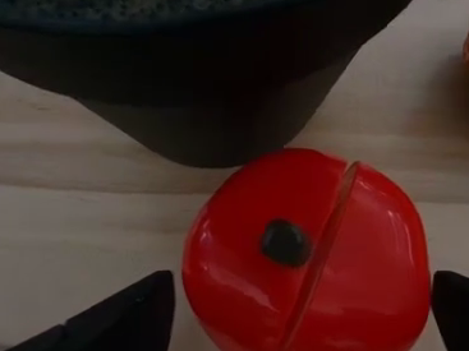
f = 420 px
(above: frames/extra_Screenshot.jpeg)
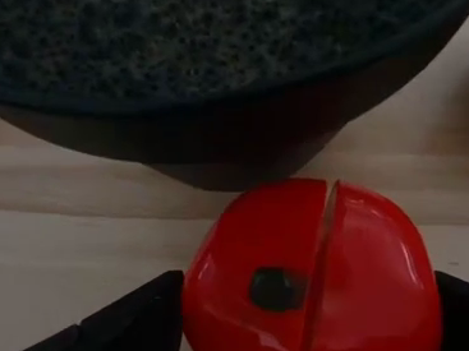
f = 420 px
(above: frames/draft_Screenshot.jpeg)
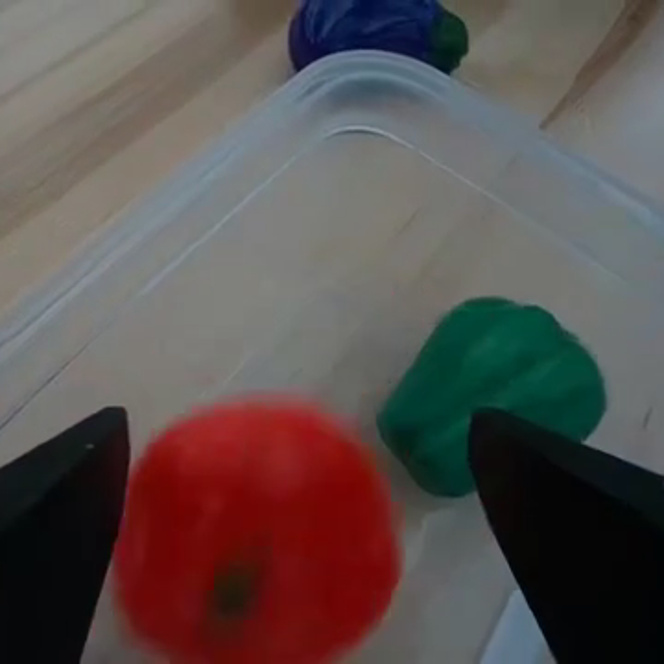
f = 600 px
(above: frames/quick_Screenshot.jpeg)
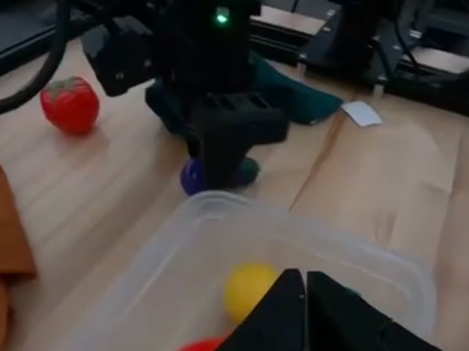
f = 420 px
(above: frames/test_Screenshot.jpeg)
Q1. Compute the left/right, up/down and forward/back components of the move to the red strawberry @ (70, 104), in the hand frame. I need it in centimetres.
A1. 20.1 left, 2.7 up, 31.7 forward

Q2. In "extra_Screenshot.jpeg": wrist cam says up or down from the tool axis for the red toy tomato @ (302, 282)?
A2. up

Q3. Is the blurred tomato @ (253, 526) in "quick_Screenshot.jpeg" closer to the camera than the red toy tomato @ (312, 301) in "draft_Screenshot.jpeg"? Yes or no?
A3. no

